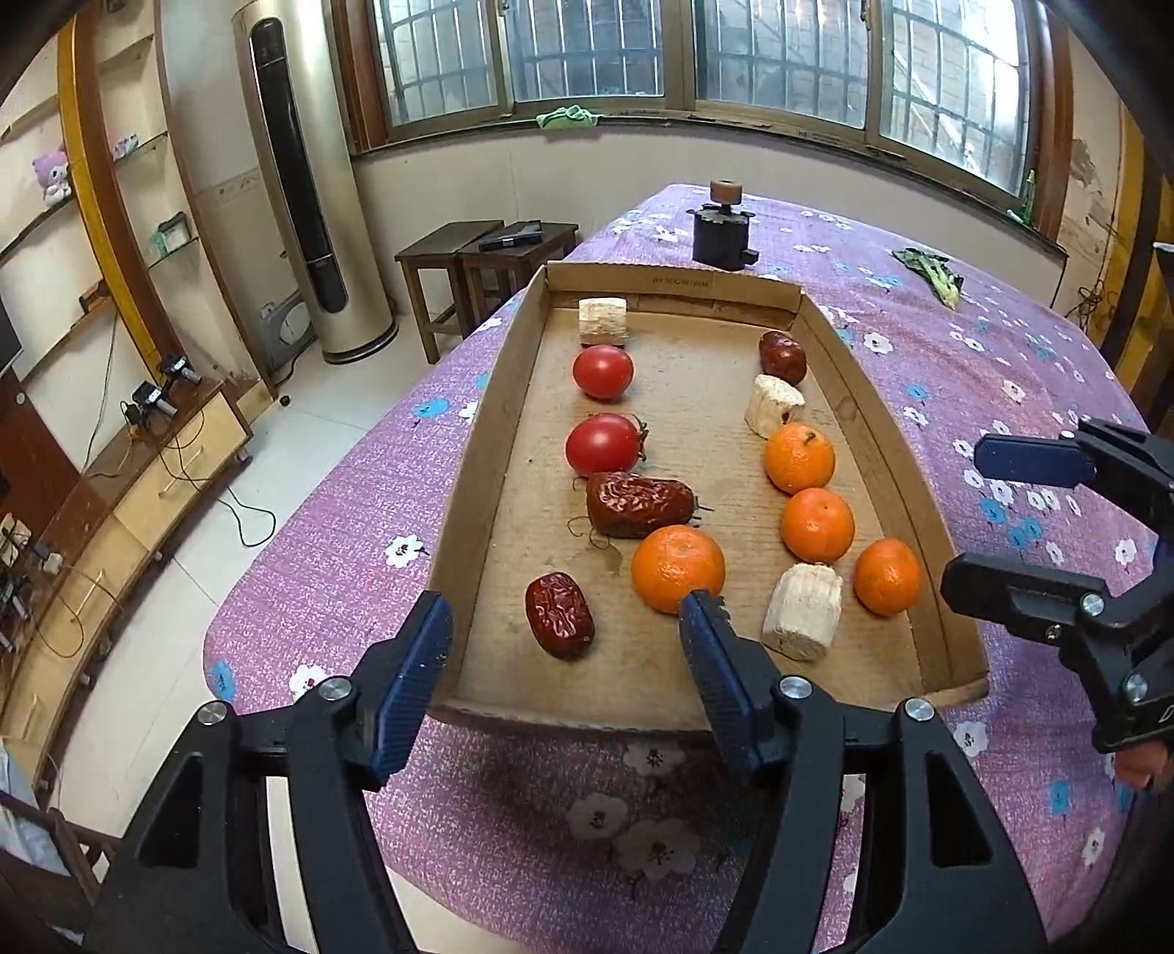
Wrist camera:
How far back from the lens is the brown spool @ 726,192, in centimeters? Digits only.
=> 36
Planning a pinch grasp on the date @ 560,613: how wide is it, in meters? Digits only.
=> 0.02
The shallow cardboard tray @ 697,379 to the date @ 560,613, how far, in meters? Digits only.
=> 0.18
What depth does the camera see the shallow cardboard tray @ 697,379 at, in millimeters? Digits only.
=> 265
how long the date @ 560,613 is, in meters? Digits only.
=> 0.03
